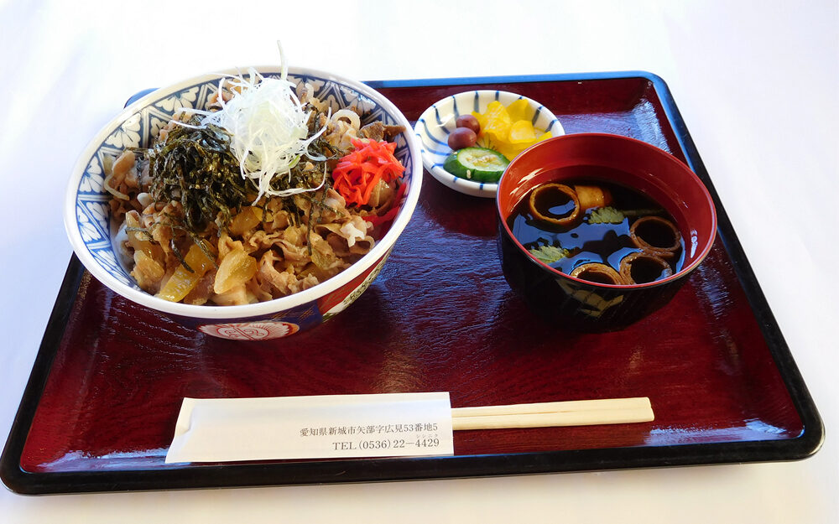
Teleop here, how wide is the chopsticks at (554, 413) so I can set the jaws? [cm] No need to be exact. 1 centimeter
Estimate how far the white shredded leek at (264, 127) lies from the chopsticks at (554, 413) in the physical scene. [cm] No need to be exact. 18 centimeters
